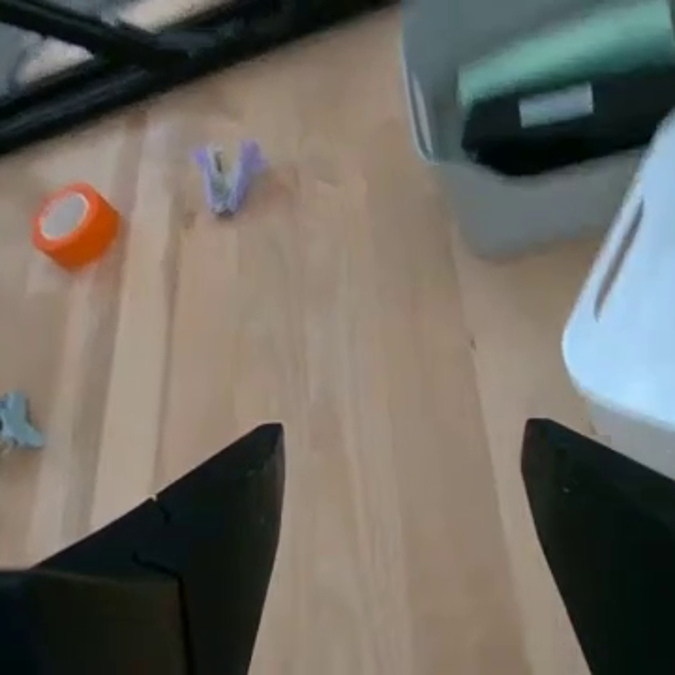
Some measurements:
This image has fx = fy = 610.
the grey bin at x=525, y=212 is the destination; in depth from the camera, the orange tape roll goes closer
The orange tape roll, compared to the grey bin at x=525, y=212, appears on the left side in the image.
